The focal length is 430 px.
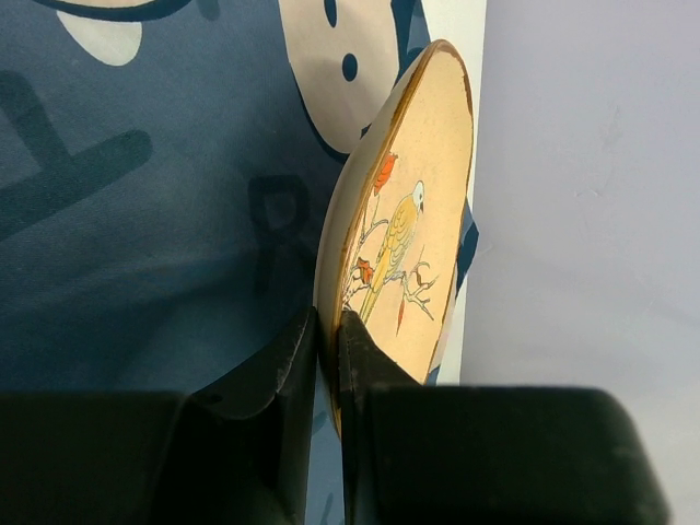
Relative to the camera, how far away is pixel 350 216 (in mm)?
123

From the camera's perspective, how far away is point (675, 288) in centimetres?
52.2

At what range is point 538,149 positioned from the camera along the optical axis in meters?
0.553

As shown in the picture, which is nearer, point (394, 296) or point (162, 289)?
point (162, 289)

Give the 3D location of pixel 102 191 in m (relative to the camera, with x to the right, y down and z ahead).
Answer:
(-0.071, -0.023, 0.124)

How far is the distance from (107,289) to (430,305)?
0.203m

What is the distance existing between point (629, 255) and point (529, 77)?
0.258 m

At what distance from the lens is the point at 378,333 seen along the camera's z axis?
0.223 meters

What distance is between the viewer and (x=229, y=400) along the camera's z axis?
7.1 cm

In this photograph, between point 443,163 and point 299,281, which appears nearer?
point 299,281

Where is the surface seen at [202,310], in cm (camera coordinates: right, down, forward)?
(-5.5, 1.6, 16.6)

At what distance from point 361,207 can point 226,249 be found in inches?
2.85

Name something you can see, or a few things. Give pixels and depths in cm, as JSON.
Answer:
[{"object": "dinner plate", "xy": [421, 219], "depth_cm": 24.9}]

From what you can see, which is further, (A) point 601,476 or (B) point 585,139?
(B) point 585,139

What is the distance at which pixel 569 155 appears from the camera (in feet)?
1.766

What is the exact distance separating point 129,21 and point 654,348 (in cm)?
65.5

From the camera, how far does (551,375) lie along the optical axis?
62.3 centimetres

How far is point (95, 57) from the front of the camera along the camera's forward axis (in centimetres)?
11.8
